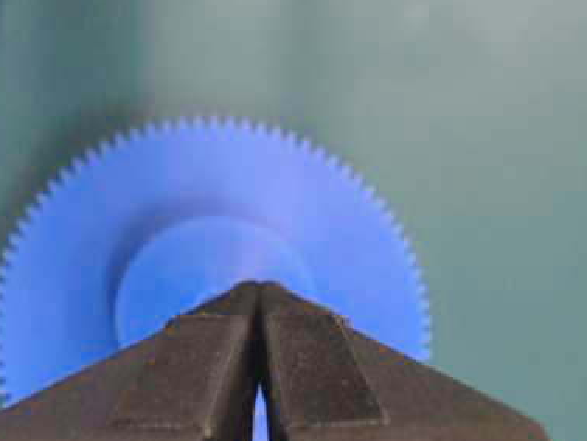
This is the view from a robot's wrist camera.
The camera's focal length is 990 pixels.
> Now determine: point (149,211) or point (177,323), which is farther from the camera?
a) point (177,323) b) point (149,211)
b)
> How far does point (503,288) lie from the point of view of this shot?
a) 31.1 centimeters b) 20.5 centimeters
a)
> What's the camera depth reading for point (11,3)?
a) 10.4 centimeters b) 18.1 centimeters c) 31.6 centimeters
c)
